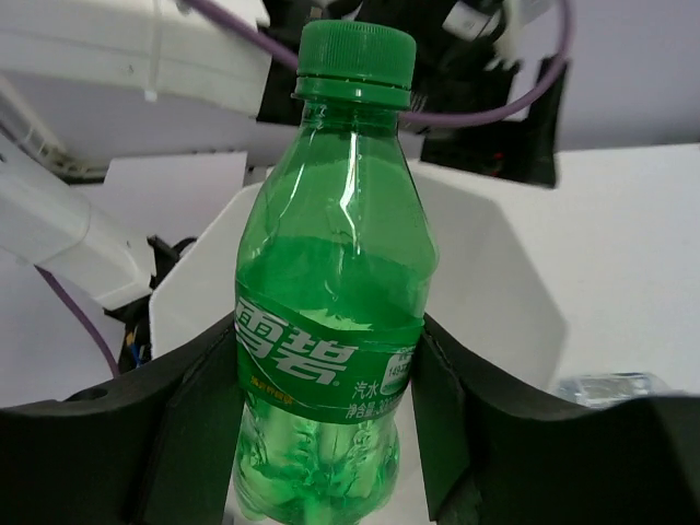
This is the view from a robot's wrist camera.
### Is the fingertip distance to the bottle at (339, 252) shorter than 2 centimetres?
no

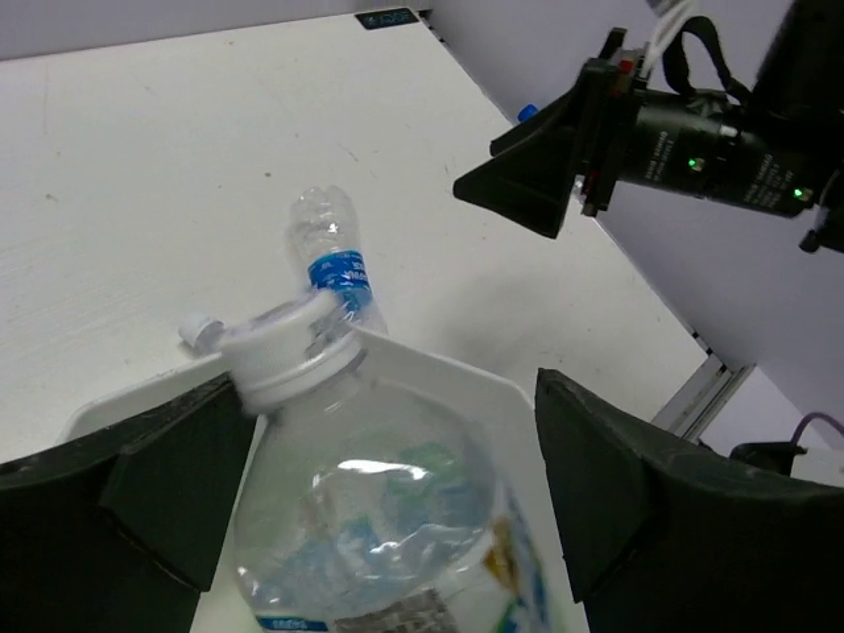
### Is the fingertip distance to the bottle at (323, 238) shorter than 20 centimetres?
no

